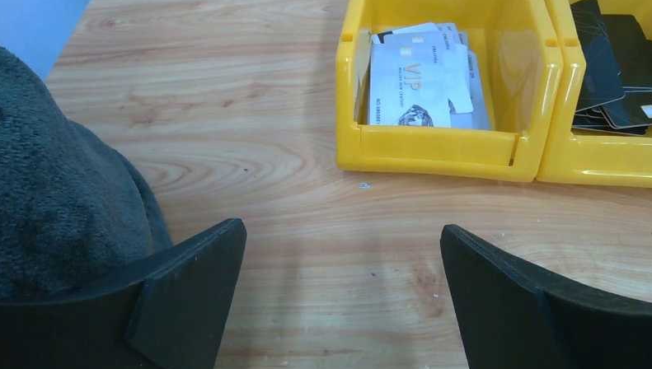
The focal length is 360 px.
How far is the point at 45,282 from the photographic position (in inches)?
3.51

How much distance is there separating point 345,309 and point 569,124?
161 millimetres

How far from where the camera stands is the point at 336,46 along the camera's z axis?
1.039ft

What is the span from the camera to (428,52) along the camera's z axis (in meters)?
0.267

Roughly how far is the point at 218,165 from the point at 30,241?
178 millimetres

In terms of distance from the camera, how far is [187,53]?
1.083 feet

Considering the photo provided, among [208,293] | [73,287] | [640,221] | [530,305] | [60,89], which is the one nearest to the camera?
[530,305]

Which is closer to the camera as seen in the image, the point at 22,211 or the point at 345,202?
the point at 22,211

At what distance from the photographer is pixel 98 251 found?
112mm

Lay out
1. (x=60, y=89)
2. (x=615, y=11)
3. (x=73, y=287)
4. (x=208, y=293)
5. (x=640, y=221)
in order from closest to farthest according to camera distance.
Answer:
(x=73, y=287)
(x=208, y=293)
(x=640, y=221)
(x=615, y=11)
(x=60, y=89)

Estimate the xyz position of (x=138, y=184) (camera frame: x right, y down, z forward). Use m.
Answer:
(-0.113, 0.000, 0.218)

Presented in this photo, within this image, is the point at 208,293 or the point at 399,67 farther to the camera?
the point at 399,67

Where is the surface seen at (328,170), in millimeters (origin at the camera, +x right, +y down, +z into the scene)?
(2, -10, 252)

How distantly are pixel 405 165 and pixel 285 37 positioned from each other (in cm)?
18.8

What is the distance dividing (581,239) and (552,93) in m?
0.093

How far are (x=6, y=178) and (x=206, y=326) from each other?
6.9 cm

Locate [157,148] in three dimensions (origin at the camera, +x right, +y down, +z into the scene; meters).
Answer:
(-0.129, -0.027, 0.276)

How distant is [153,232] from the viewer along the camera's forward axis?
19.0 cm

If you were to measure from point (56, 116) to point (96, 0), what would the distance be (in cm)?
35.0

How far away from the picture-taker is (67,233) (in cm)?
10.0

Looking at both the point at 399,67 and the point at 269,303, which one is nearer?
the point at 269,303

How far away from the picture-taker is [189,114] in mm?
291

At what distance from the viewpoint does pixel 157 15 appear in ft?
1.192
